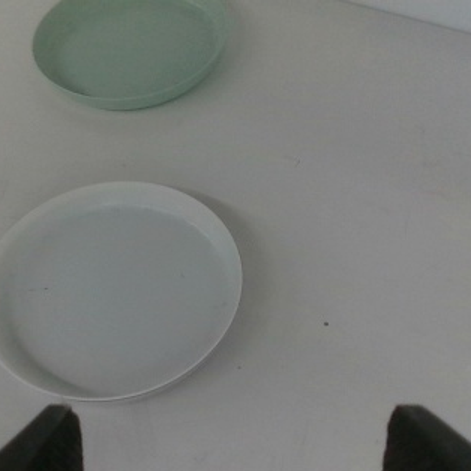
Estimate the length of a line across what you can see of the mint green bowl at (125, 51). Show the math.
Actual size: about 17.7 cm
Edges: (33, 54), (219, 54)
Size in pixels = 219 - 33 = 186 px
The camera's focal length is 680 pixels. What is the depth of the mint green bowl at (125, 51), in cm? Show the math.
Distance = focal length * actual size / size in pixels = 680 * 17.7 / 186 = 64.7 cm
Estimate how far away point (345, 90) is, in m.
0.587
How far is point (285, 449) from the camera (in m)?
0.415
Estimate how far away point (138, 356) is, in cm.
45.8
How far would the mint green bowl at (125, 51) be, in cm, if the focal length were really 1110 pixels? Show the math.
Distance = focal length * actual size / size in pixels = 1110 * 17.7 / 186 = 105.6 cm
